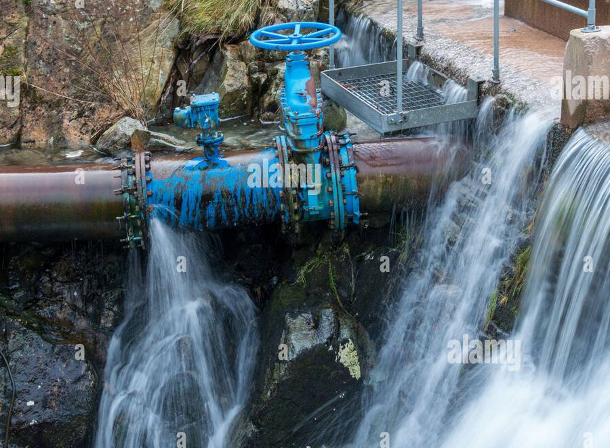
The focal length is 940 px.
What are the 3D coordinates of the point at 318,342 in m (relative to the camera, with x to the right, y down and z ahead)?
(0.10, 0.88, 7.00)

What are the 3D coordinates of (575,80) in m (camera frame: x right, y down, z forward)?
(1.78, -0.94, 6.22)

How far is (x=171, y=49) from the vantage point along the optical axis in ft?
31.2

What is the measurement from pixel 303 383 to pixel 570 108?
271 cm

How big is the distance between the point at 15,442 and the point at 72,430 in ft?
1.38

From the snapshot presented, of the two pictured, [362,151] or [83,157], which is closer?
[362,151]

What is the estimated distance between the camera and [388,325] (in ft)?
23.7

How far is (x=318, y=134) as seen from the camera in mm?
7037

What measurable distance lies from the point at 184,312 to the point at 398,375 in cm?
179

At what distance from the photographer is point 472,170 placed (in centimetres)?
722

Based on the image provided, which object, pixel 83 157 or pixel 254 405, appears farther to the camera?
pixel 83 157

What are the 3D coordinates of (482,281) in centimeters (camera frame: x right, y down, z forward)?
(127, 42, 680)

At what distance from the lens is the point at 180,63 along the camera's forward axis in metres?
9.62

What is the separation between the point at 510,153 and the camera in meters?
6.86

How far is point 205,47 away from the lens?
9.60 m

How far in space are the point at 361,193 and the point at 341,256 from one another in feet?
1.83

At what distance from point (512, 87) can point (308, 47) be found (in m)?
1.60

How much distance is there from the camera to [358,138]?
854 cm

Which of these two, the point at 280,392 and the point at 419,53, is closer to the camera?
the point at 280,392

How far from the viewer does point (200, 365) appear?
7.42 metres

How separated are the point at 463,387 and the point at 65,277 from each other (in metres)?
3.32
